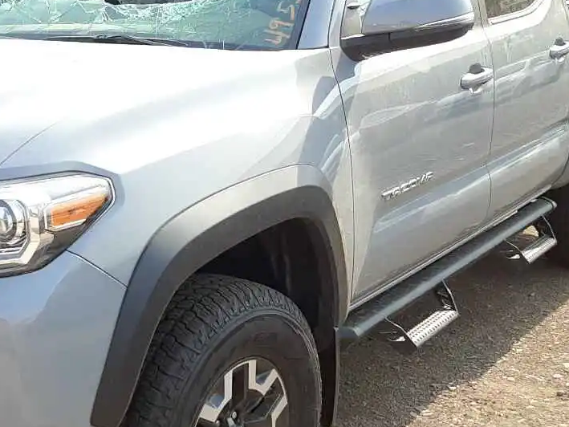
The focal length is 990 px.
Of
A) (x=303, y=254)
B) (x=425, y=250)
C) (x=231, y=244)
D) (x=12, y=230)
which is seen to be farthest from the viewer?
(x=425, y=250)

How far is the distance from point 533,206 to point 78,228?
3171 millimetres

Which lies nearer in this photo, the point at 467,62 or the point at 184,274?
the point at 184,274

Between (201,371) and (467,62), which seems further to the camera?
(467,62)

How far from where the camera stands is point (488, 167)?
398 centimetres

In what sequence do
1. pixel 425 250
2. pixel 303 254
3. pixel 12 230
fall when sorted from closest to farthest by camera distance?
pixel 12 230
pixel 303 254
pixel 425 250

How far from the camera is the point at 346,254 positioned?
9.94ft

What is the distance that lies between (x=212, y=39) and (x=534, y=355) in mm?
2298

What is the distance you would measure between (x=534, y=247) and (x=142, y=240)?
2.96 meters

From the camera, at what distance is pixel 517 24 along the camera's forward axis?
4231 mm

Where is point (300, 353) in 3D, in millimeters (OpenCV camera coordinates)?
(41, 387, 2753)

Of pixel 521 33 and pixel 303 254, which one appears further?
pixel 521 33

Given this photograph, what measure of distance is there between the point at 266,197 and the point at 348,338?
28.5 inches

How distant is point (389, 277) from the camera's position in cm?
342

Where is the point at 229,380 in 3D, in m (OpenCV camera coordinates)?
(-0.14, 0.43, 2.54)

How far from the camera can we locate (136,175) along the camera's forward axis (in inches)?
88.4

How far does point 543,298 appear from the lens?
5221 mm

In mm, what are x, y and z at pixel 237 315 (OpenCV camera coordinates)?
(-119, 258, 2495)

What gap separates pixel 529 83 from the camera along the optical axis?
4.27 metres

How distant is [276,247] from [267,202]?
15.0 inches

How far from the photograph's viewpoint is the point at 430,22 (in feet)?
9.79

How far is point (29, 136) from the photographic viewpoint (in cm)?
220

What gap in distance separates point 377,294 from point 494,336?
150 cm
